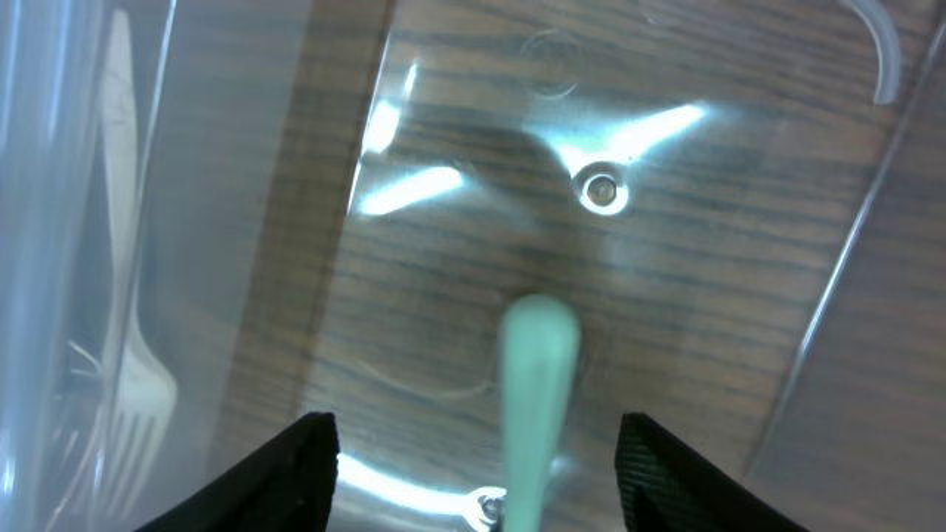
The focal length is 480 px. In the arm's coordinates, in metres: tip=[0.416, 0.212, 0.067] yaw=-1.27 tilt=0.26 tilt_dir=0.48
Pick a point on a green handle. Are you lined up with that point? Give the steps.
Green handle: pixel (540, 331)
Where the gripper would land: (480, 327)
Gap right in the image ≈ 0.021 m
Gap up in the image ≈ 0.002 m
Image right, in the arm's axes = (cos(yaw), sin(yaw)) = (cos(-1.27), sin(-1.27)) = (0.296, -0.955)
Image up, in the arm's axes = (-sin(yaw), cos(yaw)) = (0.955, 0.296)
Move = gap right × image right + gap up × image up = 0.021 × (0.296, -0.955) + 0.002 × (0.955, 0.296) = (0.008, -0.019) m
Goal = tip + move = (0.416, 0.212) + (0.008, -0.019) = (0.424, 0.193) m
Distance to move = √(0.008² + (-0.019)²) = 0.021 m
Lined up (within 0.02 m)? 0.021 ≥ 0.02, so no
